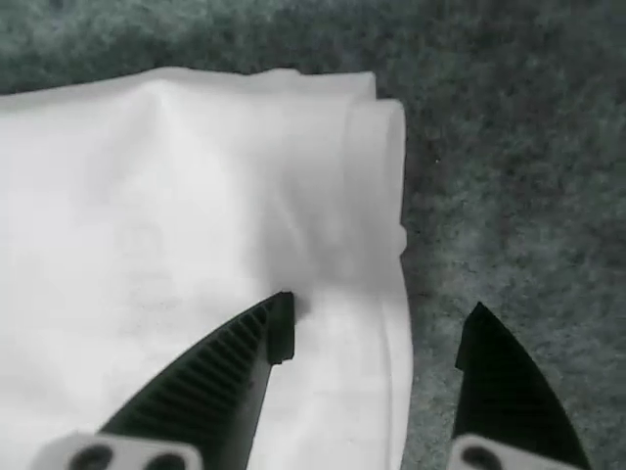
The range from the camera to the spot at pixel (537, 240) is 13 centimetres.
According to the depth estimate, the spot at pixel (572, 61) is 11 centimetres from the camera.
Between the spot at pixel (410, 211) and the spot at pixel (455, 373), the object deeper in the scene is the spot at pixel (455, 373).
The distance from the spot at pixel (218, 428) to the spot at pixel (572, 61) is 12 centimetres.
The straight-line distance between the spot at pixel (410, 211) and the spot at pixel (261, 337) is 6 centimetres.
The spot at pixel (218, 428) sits 8 centimetres from the camera.
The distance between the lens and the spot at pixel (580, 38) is 11 centimetres.
